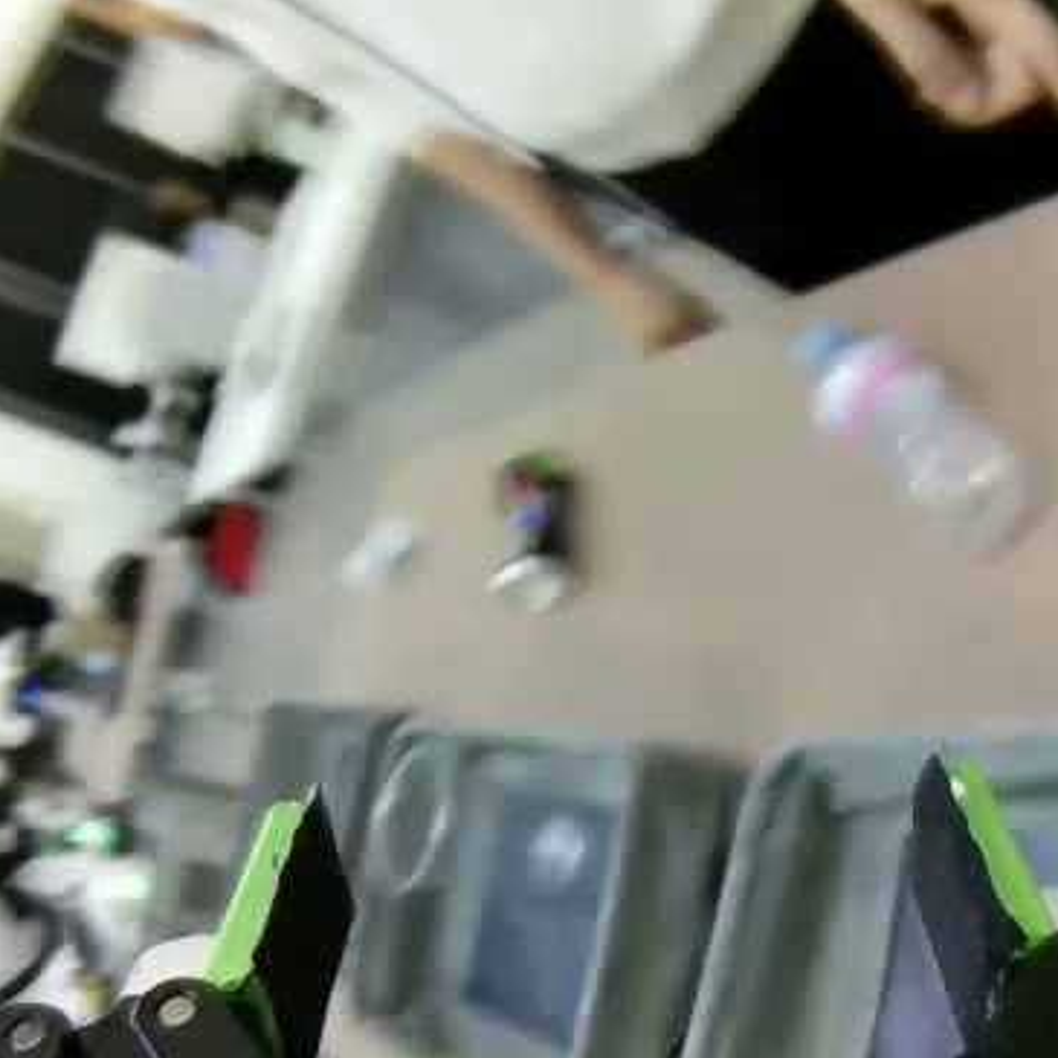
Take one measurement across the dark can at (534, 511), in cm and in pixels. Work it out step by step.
Actual size ≈ 11.9 cm
Endpoints: (534, 453), (534, 613)
Apparent size = 613 - 453 = 160 px
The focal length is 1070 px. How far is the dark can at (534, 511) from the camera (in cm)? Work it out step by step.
Distance from the camera = focal length * actual size / apparent size = 1070 * 11.9 / 160 = 79.6 cm
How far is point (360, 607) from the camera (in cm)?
113.5
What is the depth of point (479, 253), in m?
3.91
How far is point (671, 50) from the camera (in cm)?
59.2
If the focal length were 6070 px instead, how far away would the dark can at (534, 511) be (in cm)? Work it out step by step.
Distance from the camera = focal length * actual size / apparent size = 6070 * 11.9 / 160 = 451.5 cm
